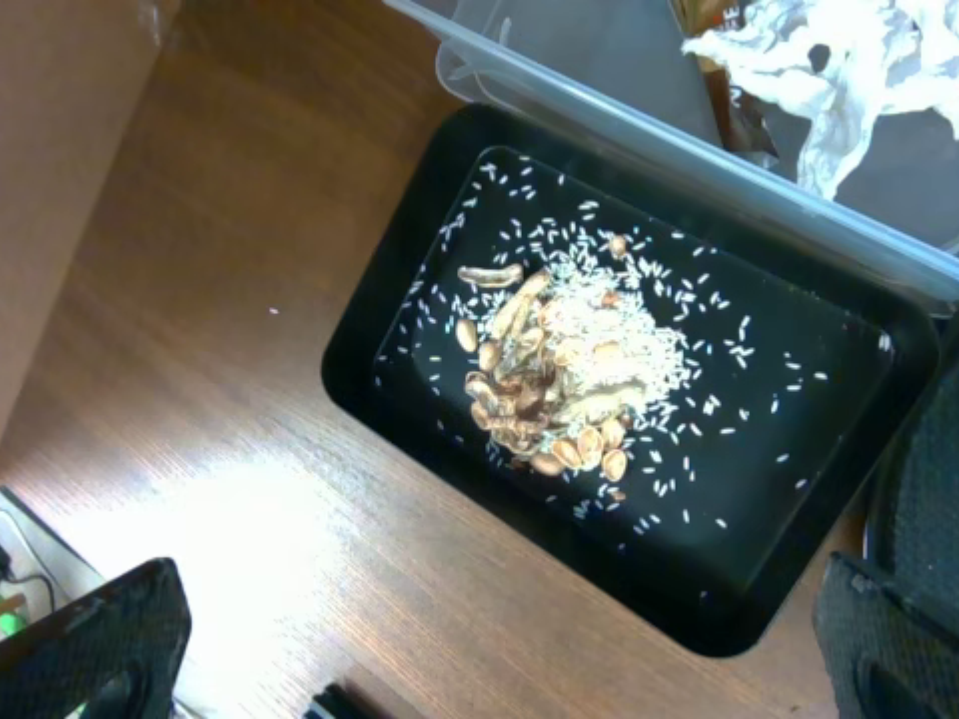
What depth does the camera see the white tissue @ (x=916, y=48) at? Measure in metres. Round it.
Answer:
0.28 metres.
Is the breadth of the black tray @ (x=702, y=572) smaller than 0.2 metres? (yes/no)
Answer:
No.
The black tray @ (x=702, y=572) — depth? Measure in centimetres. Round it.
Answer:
34 centimetres.
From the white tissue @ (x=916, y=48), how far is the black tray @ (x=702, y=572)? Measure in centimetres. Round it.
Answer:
27 centimetres.
